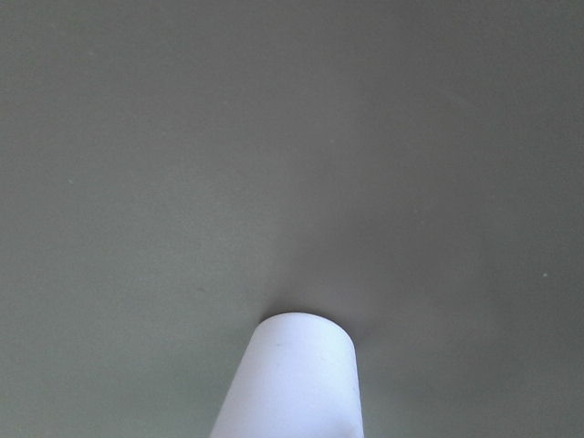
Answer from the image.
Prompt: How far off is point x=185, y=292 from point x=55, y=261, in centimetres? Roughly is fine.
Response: Around 7 centimetres.

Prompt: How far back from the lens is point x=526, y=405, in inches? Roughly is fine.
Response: Roughly 10 inches from the viewpoint.

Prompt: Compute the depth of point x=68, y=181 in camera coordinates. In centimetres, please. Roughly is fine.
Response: 19 centimetres or so.

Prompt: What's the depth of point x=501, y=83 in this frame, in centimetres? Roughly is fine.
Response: It's about 14 centimetres away.

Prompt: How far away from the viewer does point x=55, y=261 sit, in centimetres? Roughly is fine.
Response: It's 23 centimetres away.

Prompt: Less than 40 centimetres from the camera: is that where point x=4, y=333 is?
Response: yes

